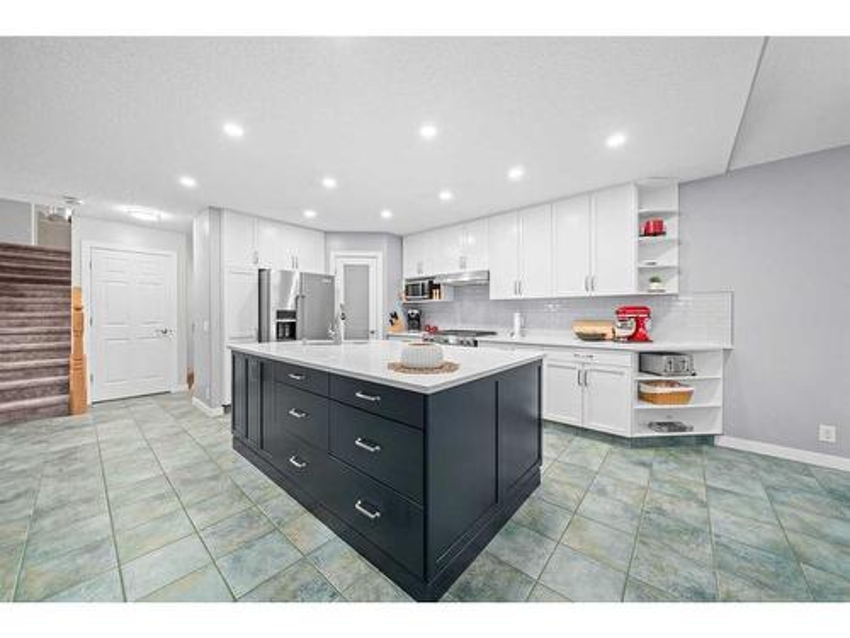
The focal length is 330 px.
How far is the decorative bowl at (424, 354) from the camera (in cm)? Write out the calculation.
Edges: (400, 356), (443, 356)
Actual span ≈ 21.9 cm
Apparent span = 443 - 400 = 43 px
Depth = focal length × actual span / apparent span = 330 × 21.9 / 43 = 168.1 cm
